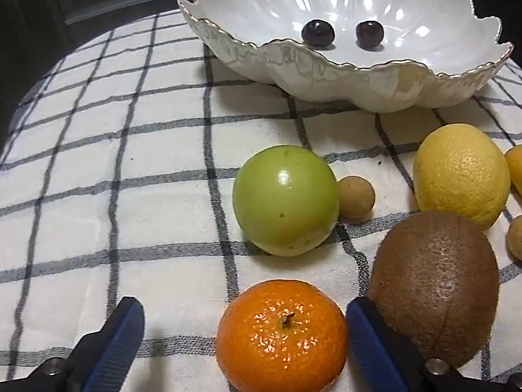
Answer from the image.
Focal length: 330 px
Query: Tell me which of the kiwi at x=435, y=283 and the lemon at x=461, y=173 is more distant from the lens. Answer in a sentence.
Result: From the camera's viewpoint, the farther of the kiwi at x=435, y=283 and the lemon at x=461, y=173 is the lemon.
